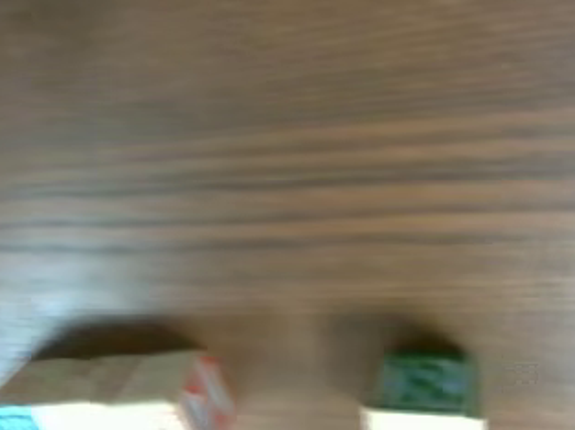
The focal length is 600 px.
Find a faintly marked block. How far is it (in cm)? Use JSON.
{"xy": [423, 423], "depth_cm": 17.1}
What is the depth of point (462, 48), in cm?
15.0
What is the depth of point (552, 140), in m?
0.154
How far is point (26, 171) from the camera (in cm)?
20.7
